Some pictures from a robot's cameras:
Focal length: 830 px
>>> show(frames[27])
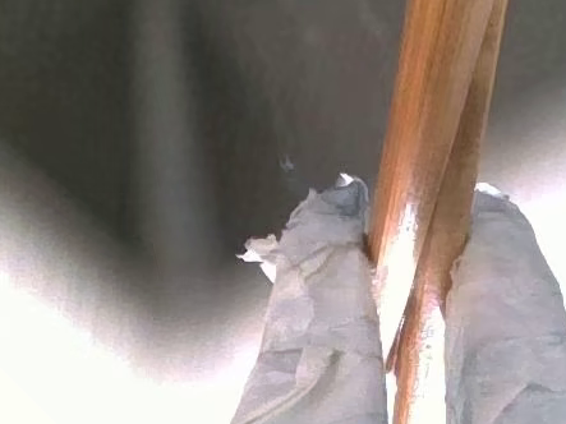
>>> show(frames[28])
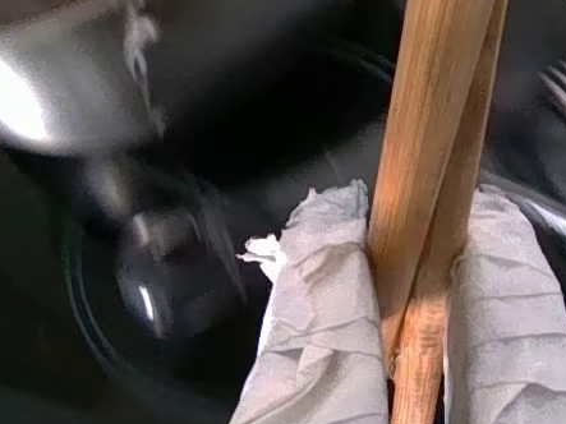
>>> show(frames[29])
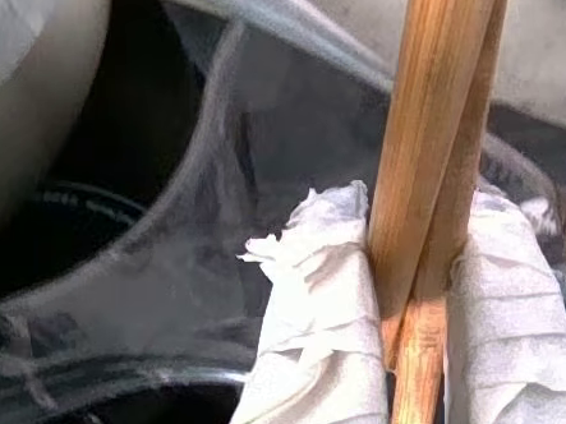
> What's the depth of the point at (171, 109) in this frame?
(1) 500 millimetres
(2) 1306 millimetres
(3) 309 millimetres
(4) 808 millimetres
3
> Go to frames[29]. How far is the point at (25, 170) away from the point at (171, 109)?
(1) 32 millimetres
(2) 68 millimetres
2
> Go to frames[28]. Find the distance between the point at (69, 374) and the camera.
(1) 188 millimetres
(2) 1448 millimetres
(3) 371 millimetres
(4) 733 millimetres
3
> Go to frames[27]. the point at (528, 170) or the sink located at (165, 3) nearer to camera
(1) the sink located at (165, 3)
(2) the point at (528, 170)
2
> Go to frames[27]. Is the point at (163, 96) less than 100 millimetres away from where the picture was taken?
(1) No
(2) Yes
1
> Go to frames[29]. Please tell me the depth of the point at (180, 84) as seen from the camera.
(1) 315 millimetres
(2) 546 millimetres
1
